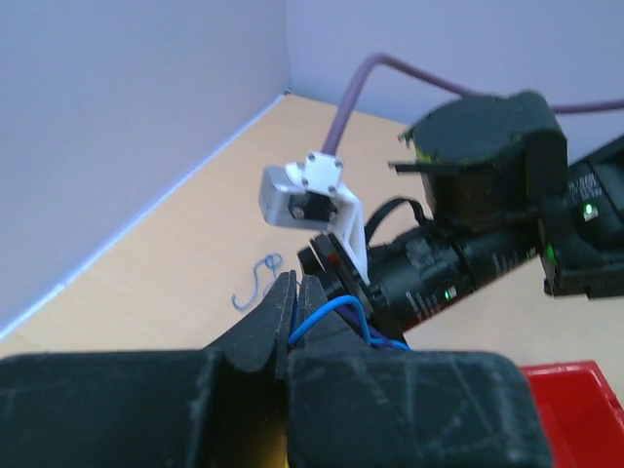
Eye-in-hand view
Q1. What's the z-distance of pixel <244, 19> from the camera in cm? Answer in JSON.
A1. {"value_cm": 59.4}

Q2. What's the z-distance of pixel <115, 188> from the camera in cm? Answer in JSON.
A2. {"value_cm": 49.4}

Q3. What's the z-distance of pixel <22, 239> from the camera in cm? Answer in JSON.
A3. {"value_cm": 41.0}

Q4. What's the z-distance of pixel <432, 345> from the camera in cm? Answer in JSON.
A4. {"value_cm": 40.9}

